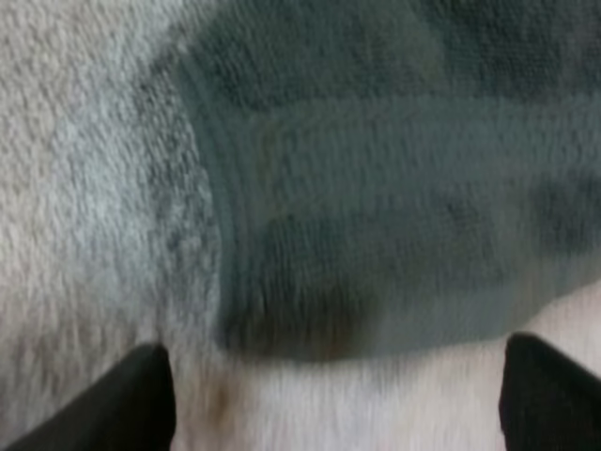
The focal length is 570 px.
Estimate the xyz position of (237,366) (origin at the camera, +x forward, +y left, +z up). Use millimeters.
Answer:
(148, 19, -34)

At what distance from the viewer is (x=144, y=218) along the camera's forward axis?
0.438 ft

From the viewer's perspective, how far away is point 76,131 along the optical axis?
0.125m

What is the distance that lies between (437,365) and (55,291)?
12.7 centimetres

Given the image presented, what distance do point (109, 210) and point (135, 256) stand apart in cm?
1.2

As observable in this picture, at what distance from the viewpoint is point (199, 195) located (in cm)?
14.2

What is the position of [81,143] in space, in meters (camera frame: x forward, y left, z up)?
(0.125, 0.050, 0.020)

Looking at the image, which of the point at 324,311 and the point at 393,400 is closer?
the point at 324,311

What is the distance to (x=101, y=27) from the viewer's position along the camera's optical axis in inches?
5.05

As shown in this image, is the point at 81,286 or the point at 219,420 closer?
the point at 81,286

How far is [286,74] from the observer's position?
0.111 m

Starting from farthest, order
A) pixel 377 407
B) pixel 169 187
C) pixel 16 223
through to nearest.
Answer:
1. pixel 377 407
2. pixel 169 187
3. pixel 16 223

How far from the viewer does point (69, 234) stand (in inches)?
4.86

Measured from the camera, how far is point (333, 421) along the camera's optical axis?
0.552 ft

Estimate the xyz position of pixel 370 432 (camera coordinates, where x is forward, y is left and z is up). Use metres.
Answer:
(0.177, -0.018, -0.061)

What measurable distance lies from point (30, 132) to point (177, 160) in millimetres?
32

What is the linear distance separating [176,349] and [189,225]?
3.0cm

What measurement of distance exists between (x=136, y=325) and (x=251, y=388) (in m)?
0.036

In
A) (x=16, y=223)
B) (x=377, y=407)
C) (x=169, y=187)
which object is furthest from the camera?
(x=377, y=407)

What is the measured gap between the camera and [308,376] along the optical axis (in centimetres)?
16.3

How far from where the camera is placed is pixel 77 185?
12.5 cm

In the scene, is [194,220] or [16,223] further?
[194,220]

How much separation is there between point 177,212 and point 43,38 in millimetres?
46
